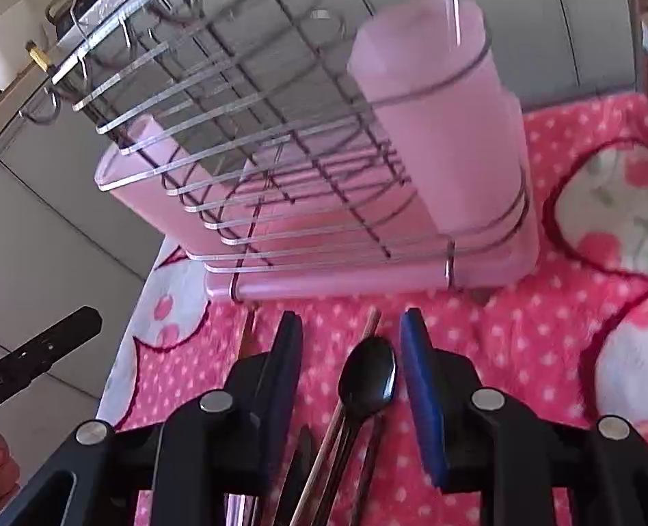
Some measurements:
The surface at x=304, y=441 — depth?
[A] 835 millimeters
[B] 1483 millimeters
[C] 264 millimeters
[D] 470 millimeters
[C]
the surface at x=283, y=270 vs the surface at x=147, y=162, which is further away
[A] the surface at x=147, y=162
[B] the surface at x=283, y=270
[B]
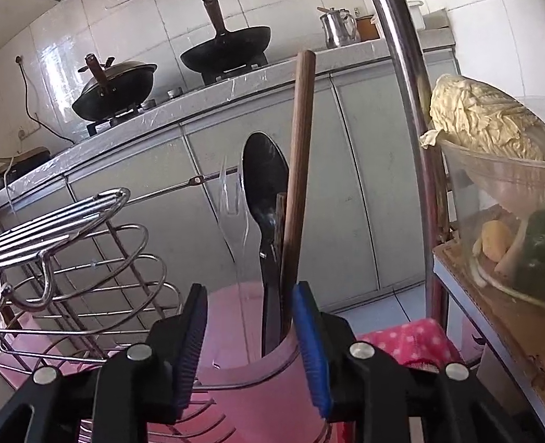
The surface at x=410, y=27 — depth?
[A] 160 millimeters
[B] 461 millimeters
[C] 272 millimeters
[C]
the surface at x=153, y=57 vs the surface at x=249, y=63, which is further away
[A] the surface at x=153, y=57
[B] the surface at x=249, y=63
[A]
